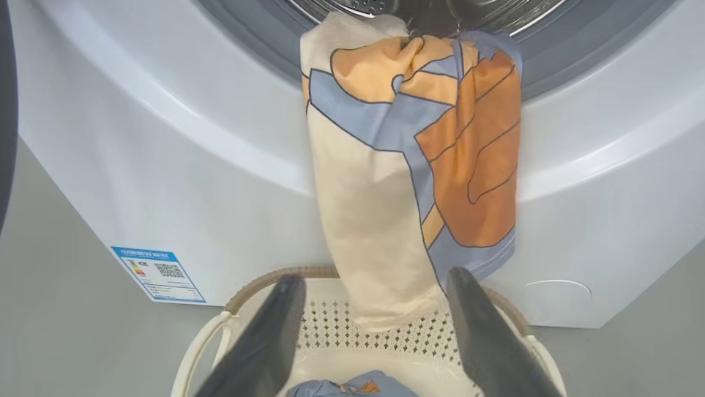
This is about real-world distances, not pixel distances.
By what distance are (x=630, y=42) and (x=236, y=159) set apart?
0.275 m

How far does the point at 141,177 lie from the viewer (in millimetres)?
302

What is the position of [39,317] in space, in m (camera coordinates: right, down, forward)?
(-0.390, 0.148, 0.466)

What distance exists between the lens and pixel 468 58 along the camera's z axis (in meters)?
0.230

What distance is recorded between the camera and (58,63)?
23.6 cm

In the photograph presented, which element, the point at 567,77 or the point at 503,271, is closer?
the point at 567,77

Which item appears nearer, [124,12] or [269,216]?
[124,12]

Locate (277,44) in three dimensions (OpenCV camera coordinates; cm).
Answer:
(-4.9, -10.2, 24.9)

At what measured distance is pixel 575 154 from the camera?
259 mm

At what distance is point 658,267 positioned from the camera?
32.5 cm

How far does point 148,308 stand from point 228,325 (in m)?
0.216

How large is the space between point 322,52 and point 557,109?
16.2cm

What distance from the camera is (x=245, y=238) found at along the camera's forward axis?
34.8 centimetres

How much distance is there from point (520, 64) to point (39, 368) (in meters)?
0.578

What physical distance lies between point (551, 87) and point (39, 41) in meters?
0.318

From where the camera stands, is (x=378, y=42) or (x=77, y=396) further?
(x=77, y=396)

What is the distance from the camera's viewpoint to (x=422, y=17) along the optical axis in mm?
261

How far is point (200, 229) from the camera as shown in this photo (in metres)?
0.344

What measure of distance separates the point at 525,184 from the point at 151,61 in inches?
10.96

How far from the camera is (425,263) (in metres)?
0.269

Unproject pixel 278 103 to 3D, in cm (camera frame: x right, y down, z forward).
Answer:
(-5.2, -6.6, 26.3)
